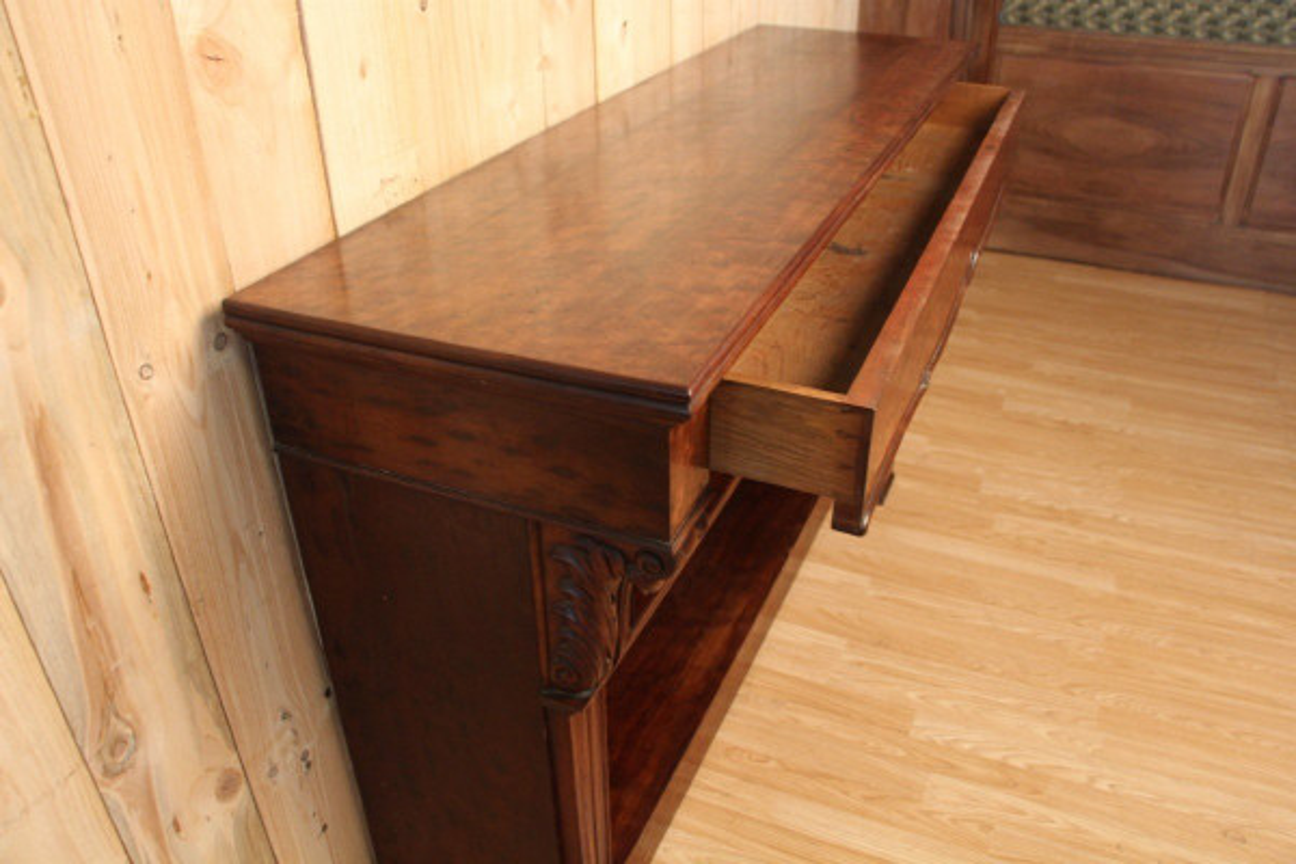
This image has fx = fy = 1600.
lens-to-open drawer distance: 2.3 m
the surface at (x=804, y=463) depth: 1.8 m
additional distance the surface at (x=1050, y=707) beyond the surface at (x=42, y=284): 1.1 m
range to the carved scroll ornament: 1.8 m
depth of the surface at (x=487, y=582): 1.9 m
